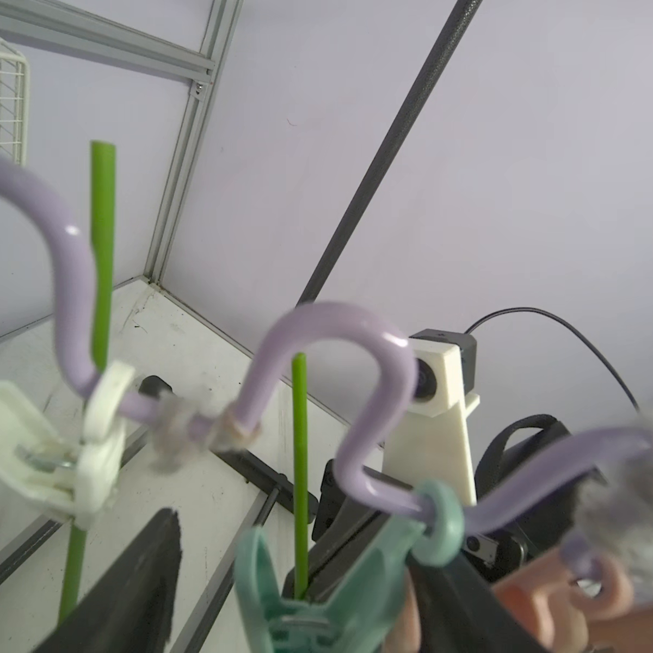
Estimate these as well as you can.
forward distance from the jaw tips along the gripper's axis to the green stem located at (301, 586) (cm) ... 1.4
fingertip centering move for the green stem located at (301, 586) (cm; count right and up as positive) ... (0.2, -5.0)
